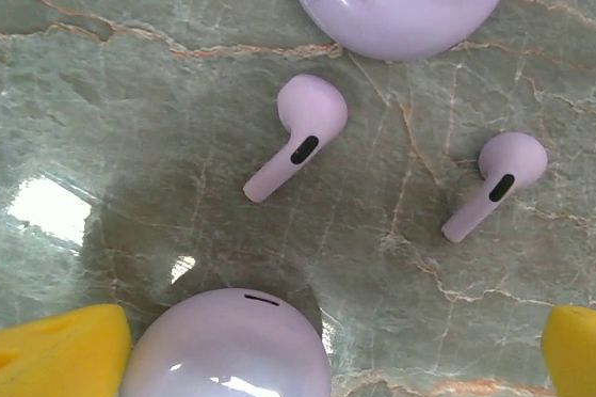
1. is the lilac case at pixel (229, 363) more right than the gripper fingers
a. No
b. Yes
a
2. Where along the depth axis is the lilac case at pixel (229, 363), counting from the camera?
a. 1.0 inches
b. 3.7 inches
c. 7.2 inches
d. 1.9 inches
b
